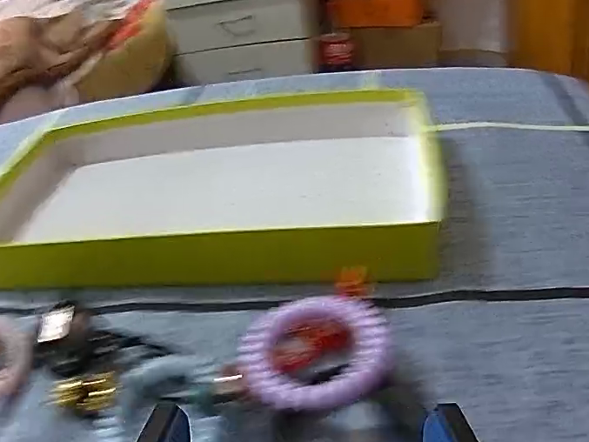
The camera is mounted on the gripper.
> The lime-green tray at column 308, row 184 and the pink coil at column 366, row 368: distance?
161 millimetres
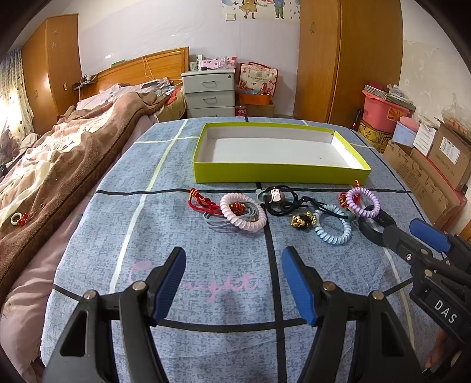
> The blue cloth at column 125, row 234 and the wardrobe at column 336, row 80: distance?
1226 millimetres
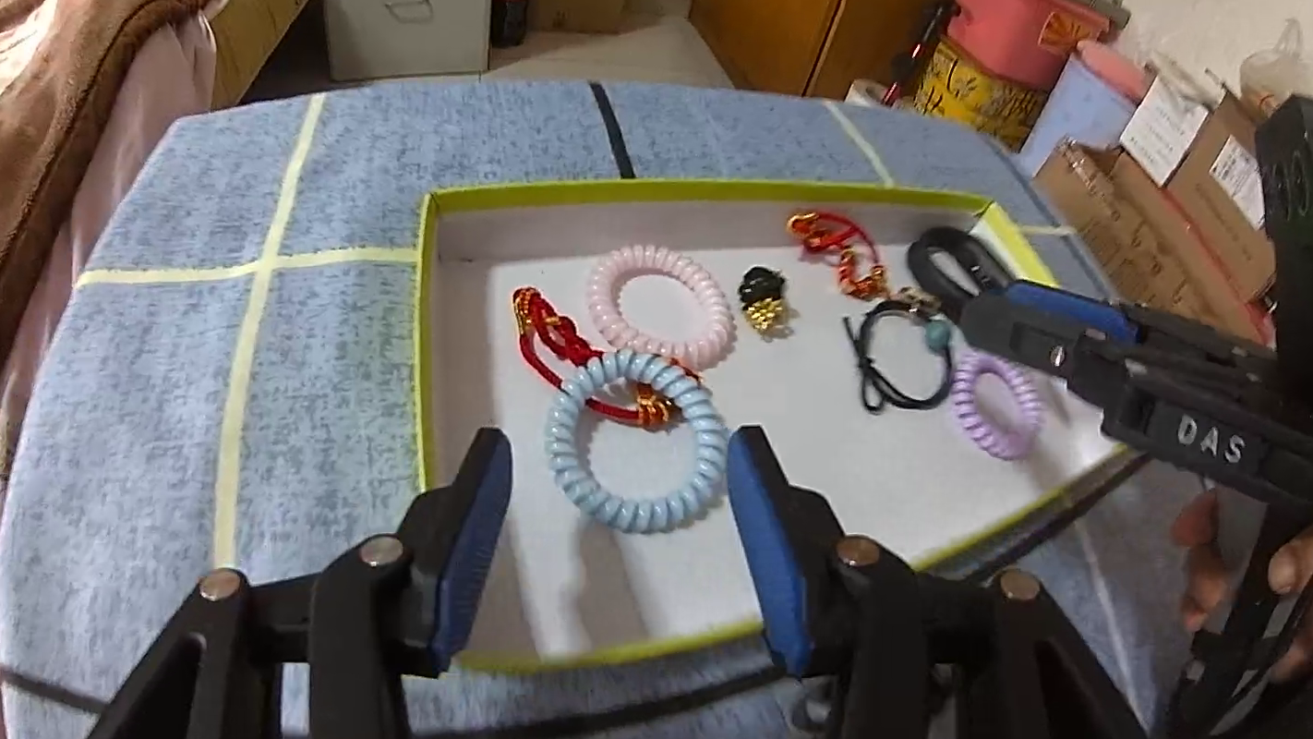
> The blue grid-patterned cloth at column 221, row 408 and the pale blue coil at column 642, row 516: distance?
141 millimetres
